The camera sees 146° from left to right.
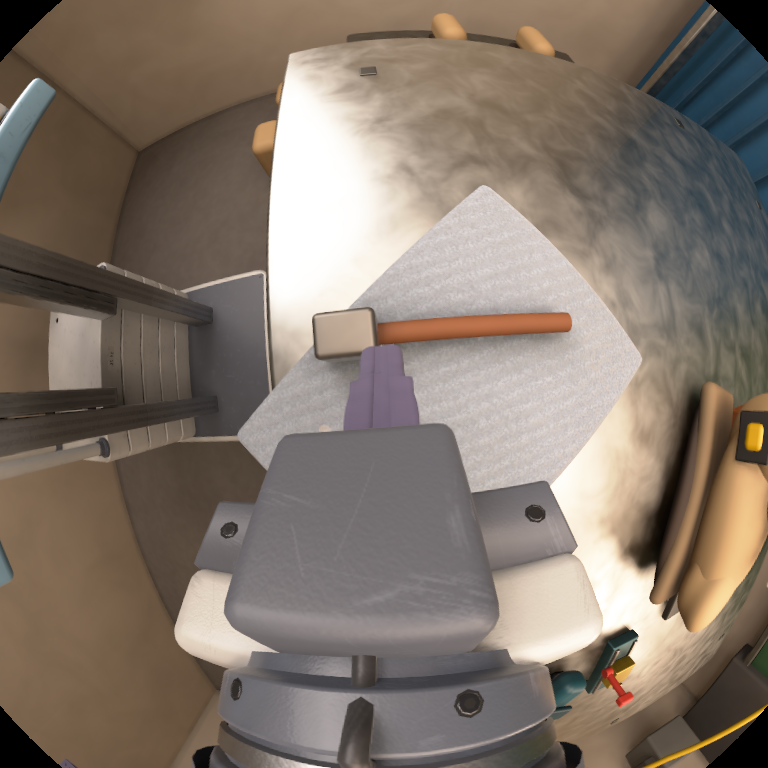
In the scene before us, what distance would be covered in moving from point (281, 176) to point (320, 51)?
11.97 inches

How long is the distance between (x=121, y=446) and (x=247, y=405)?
423 millimetres

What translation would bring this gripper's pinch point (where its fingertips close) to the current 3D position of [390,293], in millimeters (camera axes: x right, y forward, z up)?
(6, 85, 64)

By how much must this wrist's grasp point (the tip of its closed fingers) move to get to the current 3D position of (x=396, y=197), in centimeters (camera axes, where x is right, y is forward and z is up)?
(1.4, 10.0, 17.7)

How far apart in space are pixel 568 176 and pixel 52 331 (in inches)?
50.40

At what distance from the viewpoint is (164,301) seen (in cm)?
64.0

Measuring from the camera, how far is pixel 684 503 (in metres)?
0.222

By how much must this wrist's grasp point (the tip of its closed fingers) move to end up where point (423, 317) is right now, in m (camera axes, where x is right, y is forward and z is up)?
(0.035, 0.084, 0.043)

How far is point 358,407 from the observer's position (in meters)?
0.113

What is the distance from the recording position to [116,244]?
1.140 metres

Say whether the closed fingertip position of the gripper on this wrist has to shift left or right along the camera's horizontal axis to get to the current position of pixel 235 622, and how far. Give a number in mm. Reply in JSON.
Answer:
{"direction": "left", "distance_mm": 16}

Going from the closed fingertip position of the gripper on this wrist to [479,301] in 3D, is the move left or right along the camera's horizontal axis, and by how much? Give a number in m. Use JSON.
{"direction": "right", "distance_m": 0.085}

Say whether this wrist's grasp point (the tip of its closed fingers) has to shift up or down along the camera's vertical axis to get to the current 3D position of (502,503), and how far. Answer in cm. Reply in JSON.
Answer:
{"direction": "down", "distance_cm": 4.0}

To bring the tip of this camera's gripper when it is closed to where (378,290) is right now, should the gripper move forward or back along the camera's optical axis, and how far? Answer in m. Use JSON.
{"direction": "forward", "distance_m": 0.085}

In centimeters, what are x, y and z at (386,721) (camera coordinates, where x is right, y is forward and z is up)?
(0.0, 1.8, -3.7)

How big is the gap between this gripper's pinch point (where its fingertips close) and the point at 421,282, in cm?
11.7

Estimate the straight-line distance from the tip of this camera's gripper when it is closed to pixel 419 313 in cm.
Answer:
10.1

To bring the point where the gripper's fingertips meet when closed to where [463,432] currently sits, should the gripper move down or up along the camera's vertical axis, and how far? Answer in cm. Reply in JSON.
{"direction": "down", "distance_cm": 5.6}

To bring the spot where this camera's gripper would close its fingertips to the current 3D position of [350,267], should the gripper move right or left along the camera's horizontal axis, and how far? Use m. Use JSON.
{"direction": "left", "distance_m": 0.031}

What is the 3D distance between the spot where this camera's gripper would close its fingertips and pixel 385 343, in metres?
0.070
